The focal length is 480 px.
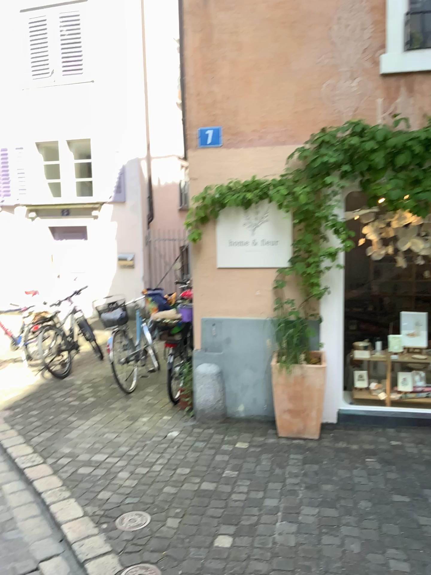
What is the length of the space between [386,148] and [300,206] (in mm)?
770

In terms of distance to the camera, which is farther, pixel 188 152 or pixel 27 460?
pixel 188 152

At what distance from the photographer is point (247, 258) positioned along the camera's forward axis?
13.5ft

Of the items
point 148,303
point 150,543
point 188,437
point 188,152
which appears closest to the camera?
point 150,543

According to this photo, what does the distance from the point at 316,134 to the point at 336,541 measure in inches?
111

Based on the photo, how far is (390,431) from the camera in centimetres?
392

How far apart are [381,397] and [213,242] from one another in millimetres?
2104

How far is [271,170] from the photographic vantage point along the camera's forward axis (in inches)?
157

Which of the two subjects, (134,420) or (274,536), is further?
(134,420)

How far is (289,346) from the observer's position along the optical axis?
3725 millimetres

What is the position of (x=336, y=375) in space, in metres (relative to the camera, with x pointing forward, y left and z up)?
(4.18, -1.05, -0.78)

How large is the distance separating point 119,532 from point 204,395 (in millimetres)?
1802

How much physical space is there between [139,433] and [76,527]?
4.44 feet

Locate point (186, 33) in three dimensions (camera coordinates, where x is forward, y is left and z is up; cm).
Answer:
(395, 25, 207)

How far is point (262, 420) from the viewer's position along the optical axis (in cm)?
426

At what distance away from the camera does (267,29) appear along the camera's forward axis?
3816 millimetres

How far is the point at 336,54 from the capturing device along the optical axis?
147 inches

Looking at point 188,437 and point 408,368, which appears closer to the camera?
point 188,437

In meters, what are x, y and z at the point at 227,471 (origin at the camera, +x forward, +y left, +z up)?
(3.23, -0.07, -1.25)

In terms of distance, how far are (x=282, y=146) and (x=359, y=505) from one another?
2.69m

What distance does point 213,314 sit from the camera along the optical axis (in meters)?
4.25

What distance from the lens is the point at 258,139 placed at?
13.0 feet

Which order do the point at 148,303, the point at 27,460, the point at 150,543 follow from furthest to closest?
the point at 148,303, the point at 27,460, the point at 150,543
